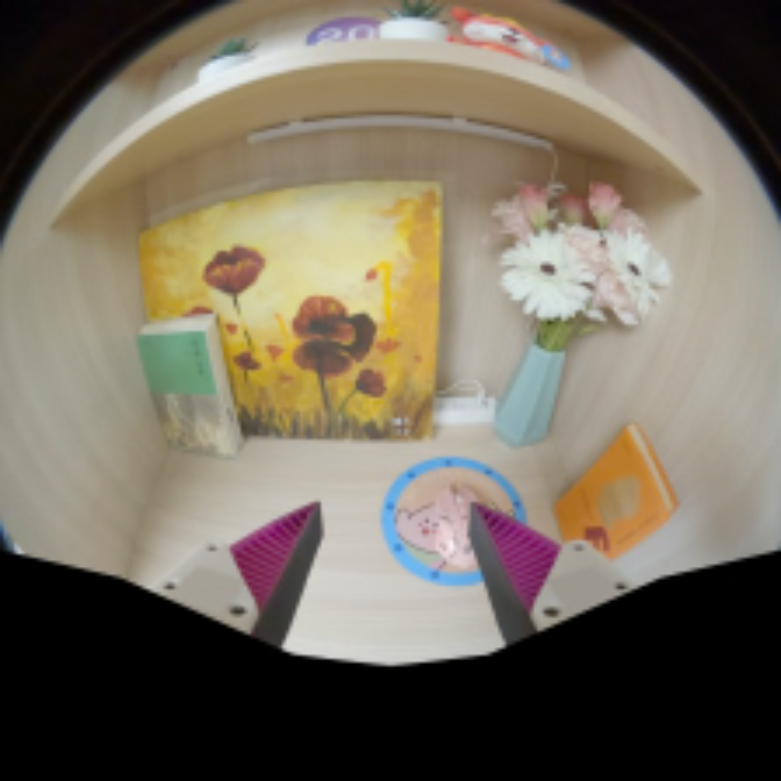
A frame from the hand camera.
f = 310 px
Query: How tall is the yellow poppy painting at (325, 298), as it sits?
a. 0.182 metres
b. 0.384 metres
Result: b
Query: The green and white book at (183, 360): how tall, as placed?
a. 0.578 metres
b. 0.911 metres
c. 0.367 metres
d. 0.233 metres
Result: d
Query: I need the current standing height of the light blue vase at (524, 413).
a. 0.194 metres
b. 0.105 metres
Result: a
